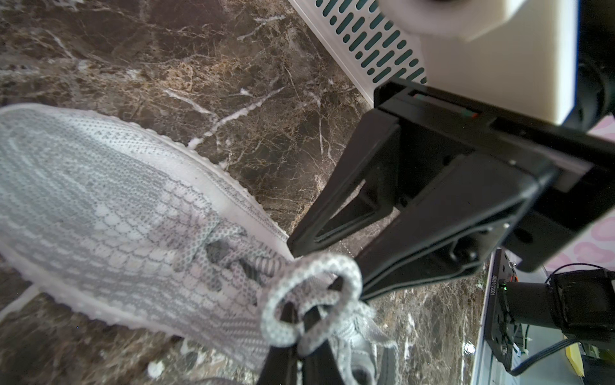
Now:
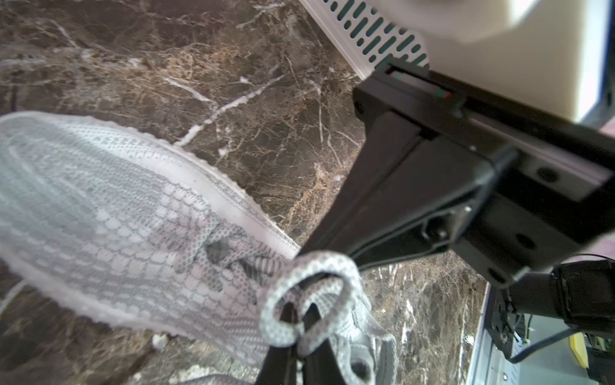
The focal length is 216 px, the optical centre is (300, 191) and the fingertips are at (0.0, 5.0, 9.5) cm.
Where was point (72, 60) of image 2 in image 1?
[68, 71]
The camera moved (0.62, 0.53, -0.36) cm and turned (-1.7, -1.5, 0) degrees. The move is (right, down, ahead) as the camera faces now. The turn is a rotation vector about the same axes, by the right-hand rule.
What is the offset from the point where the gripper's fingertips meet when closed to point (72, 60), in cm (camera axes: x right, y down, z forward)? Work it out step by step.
Same point in image 1: (68, 71)
Lens distortion: small
Without the rotation = (68, 71) rotated by (1.7, 1.5, 0) degrees = (76, 66)
Shift in y = 66 - 60 = 6 px, too small to triangulate
Depth: about 13.7 cm
Right of the camera: about -14.5 cm
Down from the camera: about -7.9 cm
From the fingertips = (right, down, depth) - fingertips = (-14.5, -7.9, 13.7) - (0.0, 5.0, 9.5) = (-14.5, -12.9, 4.2) cm
Between the fingers? no
